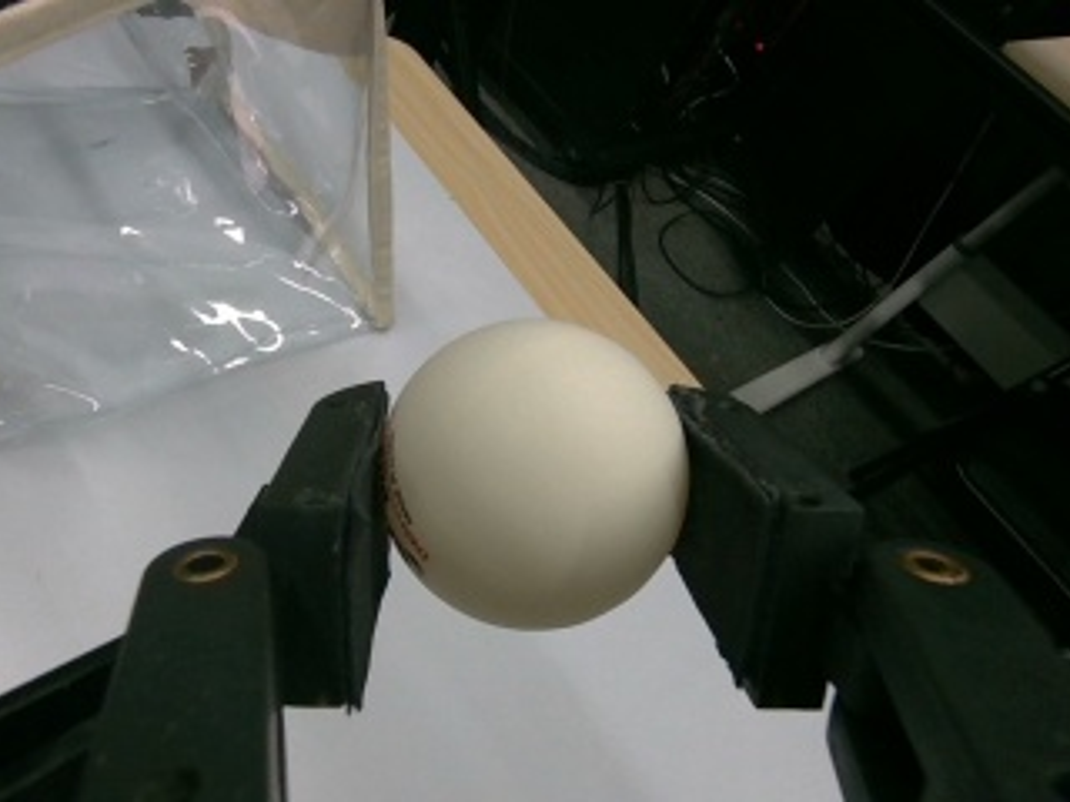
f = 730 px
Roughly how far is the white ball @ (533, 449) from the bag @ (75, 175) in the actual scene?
The 3D distance between the white ball @ (533, 449) and the bag @ (75, 175) comes to 38.4 cm.

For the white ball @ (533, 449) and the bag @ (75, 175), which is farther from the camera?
In terms of distance to the camera, between the white ball @ (533, 449) and the bag @ (75, 175) the larger belongs to the bag.

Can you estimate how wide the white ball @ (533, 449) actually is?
A grasp on the white ball @ (533, 449) requires a jaw opening of about 3.6 cm.

